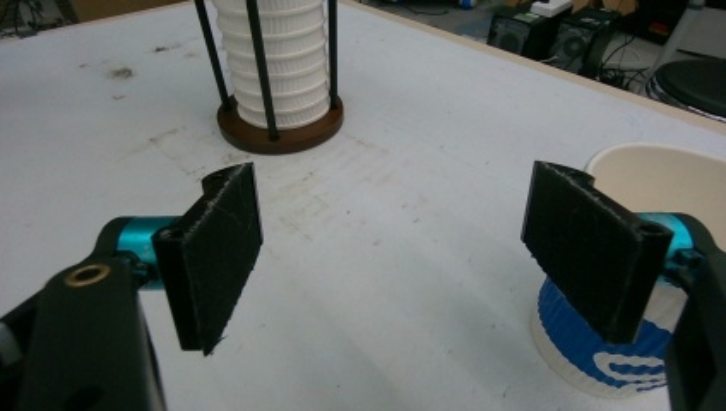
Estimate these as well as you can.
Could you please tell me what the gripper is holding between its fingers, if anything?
Nothing
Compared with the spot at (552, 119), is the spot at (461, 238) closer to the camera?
Yes
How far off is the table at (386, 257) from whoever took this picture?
It's roughly 0.220 m from the lens.
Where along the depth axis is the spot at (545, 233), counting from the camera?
That's 0.096 m.
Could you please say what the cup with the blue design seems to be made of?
Paper or cardboard
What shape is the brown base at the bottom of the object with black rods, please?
Round, like a disc
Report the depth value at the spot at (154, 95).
It's roughly 0.355 m from the lens.
